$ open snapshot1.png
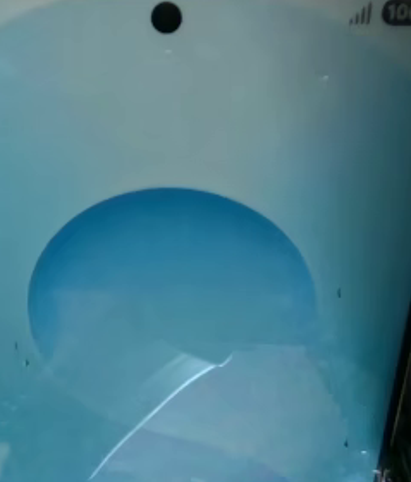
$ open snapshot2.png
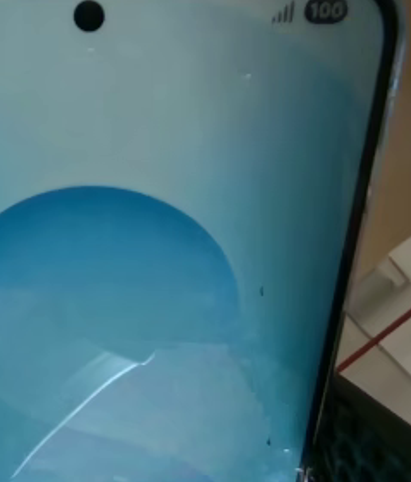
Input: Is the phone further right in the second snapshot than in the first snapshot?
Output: no
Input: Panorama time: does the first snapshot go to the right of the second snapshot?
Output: no
